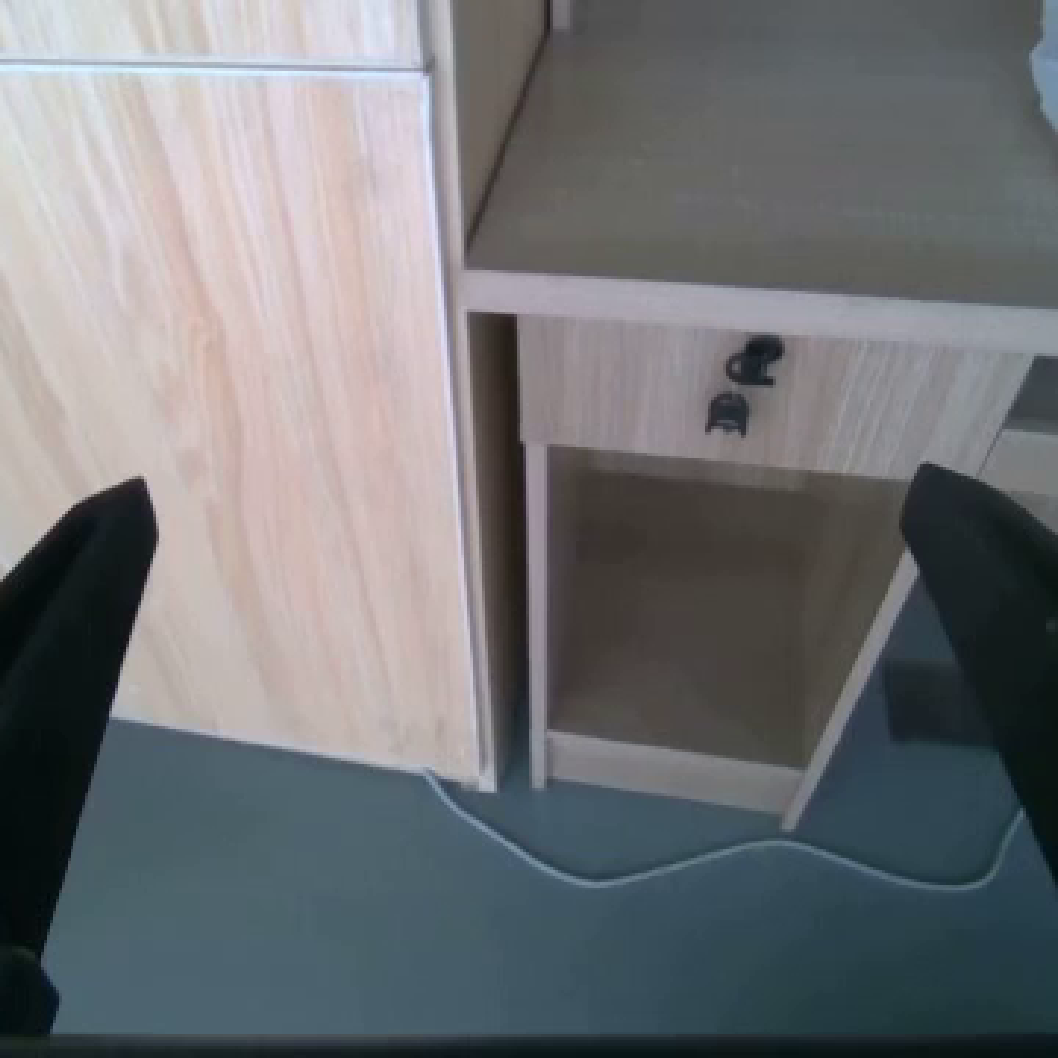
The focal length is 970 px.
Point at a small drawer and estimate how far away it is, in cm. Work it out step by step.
Pixel: (868, 409)
Opposite edges: (522, 383), (1000, 419)
Apparent size = √((1000 − 522)² + (419 − 383)²) = 479 px
Physical size ≈ 27.0 cm
Depth = focal length × physical size / apparent size = 970 × 27.0 / 479 = 54.7 cm
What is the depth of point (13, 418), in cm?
68.4
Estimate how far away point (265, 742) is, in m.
0.983
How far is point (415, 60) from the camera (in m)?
0.443
